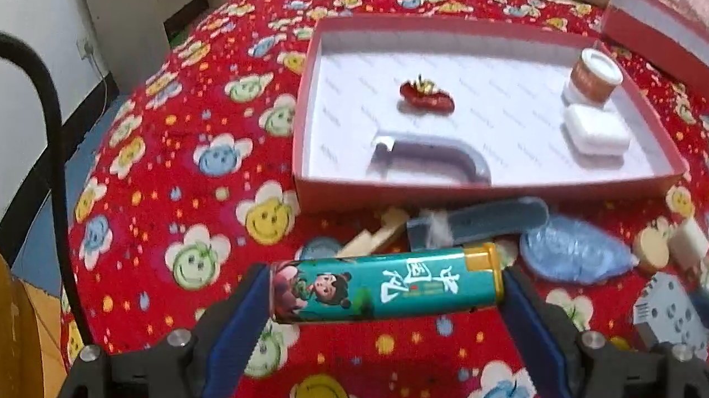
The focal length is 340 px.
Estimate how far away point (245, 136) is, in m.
0.22
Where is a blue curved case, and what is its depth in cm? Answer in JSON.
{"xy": [476, 224], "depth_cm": 17.6}
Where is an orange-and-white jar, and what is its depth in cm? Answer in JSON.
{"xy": [593, 74], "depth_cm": 22.1}
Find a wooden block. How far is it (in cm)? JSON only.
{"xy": [376, 238], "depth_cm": 17.1}
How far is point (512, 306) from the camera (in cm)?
9.8
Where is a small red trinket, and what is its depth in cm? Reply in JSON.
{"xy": [427, 96], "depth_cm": 23.8}
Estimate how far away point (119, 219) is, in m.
0.17
